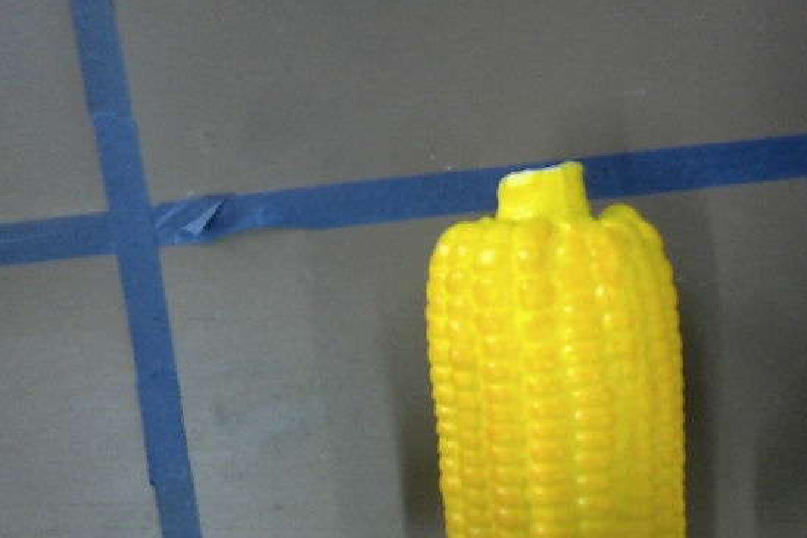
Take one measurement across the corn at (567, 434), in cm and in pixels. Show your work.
Physical span ≈ 4.8 cm
Edge pixels: (439, 440), (681, 430)
Span in the image = sqrt((681 - 439)^2 + (440 - 430)^2) = 242 px
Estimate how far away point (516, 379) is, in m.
0.125
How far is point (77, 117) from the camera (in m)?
0.159
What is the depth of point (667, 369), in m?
0.131
